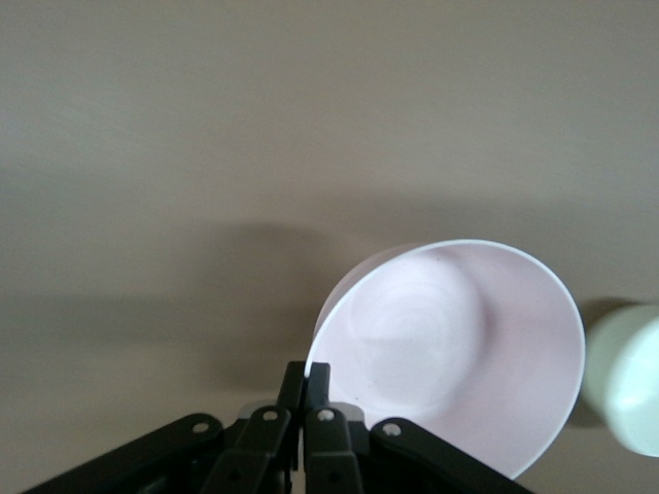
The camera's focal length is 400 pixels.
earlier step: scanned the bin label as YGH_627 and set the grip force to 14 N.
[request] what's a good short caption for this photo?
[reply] black gripper at a pale pink cup's rim
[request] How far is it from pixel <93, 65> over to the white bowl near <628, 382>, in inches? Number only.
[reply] 16.2
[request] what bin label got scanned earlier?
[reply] the bin label scanned was YGH_627.
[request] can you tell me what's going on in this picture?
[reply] a black gripper is at the rim of a pale pink cup or bowl, with a pale green one partly in view on the right, against a plain beige surface.
